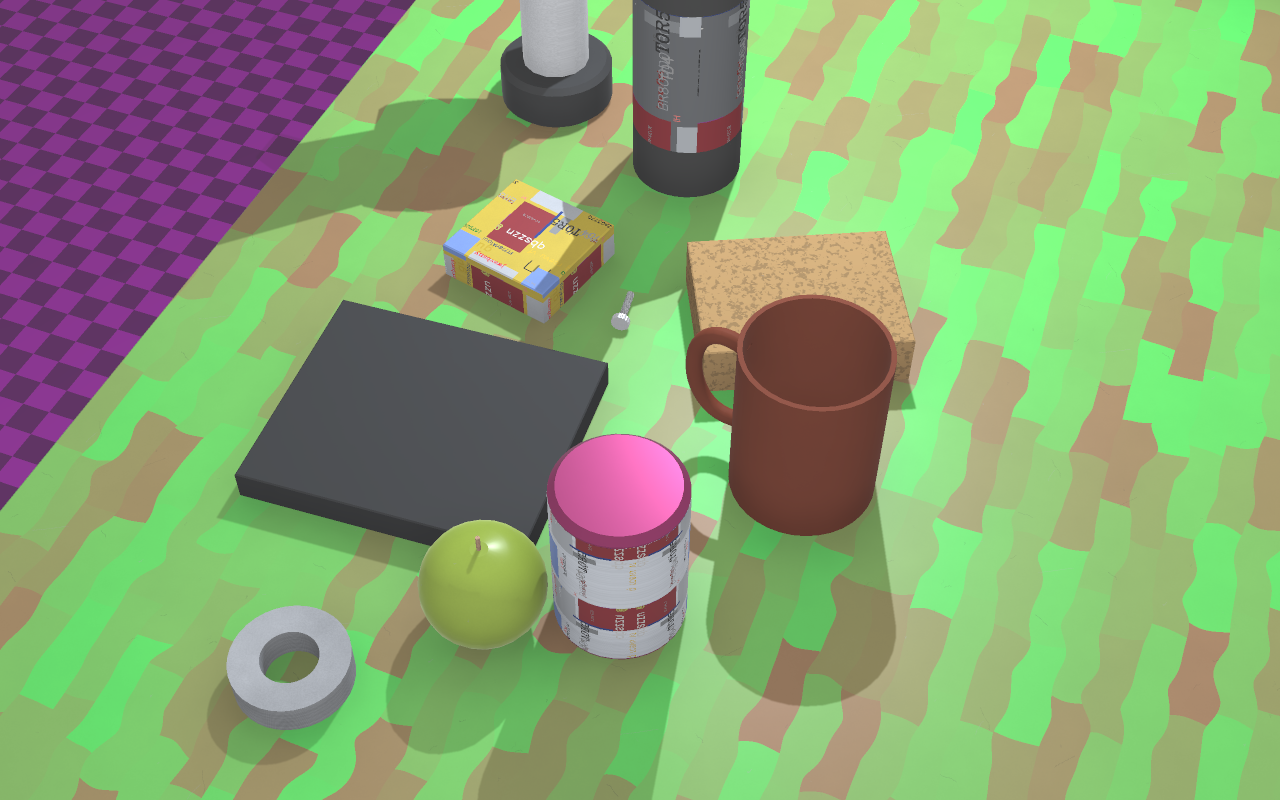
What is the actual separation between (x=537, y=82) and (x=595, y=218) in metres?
0.142

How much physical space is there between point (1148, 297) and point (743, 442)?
33.1 cm

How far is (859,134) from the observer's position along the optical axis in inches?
46.76

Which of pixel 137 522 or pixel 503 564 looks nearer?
pixel 503 564

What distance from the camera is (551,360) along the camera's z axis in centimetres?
101.2

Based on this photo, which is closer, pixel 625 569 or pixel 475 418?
pixel 625 569

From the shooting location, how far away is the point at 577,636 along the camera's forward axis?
0.886 meters

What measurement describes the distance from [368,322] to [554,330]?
11.8 centimetres

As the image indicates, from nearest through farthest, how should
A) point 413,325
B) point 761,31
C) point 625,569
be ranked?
point 625,569, point 413,325, point 761,31

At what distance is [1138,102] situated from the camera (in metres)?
1.213

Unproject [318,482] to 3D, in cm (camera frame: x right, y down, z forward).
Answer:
(-18.6, 4.8, 94.8)

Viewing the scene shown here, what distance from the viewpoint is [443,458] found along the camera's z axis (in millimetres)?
960

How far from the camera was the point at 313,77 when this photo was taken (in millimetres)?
2376

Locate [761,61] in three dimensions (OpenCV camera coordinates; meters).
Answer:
(0.092, -0.257, 1.244)

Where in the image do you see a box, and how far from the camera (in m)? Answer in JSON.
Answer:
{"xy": [422, 427], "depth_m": 0.976}

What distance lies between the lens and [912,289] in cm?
108.3

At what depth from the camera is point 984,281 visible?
1088 millimetres

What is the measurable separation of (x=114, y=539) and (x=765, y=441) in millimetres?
379
